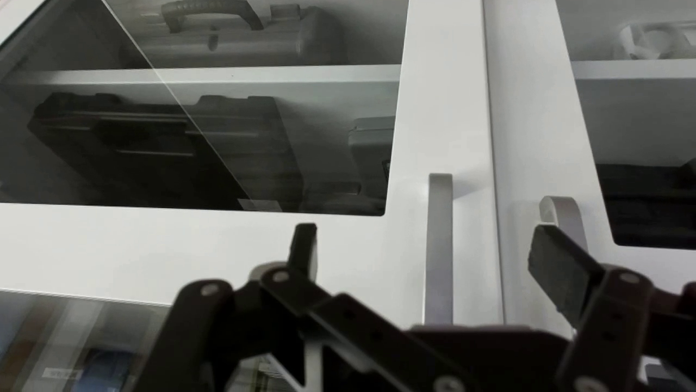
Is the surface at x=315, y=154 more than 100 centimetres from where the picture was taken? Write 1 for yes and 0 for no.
0
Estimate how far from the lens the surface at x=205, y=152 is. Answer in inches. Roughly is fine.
19
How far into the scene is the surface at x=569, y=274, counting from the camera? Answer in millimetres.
133
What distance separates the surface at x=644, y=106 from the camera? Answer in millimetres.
383
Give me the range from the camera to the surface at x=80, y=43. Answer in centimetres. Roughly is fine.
57
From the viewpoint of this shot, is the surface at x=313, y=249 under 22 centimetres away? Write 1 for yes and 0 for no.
1
